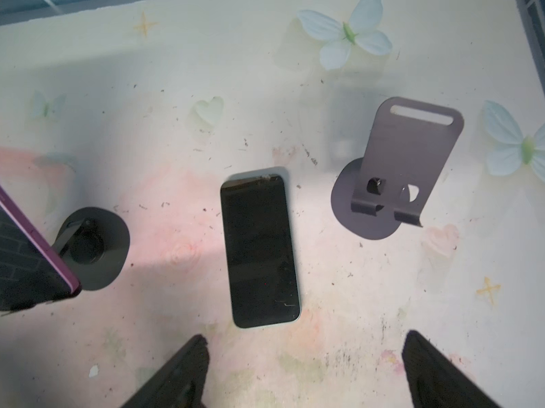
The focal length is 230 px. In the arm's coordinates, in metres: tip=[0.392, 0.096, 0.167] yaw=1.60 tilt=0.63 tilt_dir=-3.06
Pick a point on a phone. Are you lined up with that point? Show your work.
Phone: pixel (254, 203)
Where the gripper would land if lowered straight down: (305, 288)
Offset right in the image ≈ -0.053 m
Offset up in the image ≈ 0.085 m
Image right, in the arm's axes = (cos(yaw), sin(yaw)) = (cos(1.60), sin(1.60)) = (-0.029, 1.000)
Image up, in the arm's axes = (-sin(yaw), cos(yaw)) = (-1.000, -0.029)
Move = offset right × image right + offset up × image up = -0.053 × (-0.029, 1.000) + 0.085 × (-1.000, -0.029) = (-0.083, -0.055) m
Target = tip + move = (0.392, 0.096) + (-0.083, -0.055) = (0.309, 0.041) m
Length of the move = √((-0.083)² + (-0.055)²) = 0.100 m
Lined up (within 0.02 m)? 0.100 ≥ 0.02, so no
